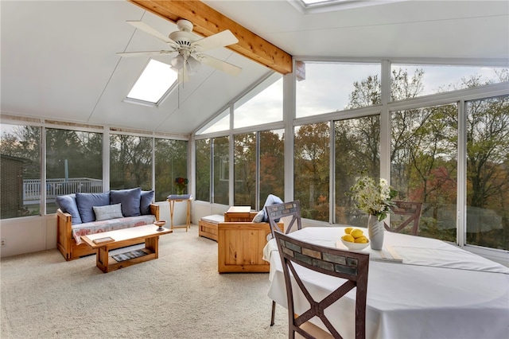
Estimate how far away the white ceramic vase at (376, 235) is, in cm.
173.9
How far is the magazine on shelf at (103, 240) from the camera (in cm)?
319.5
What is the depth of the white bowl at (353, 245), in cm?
170.4
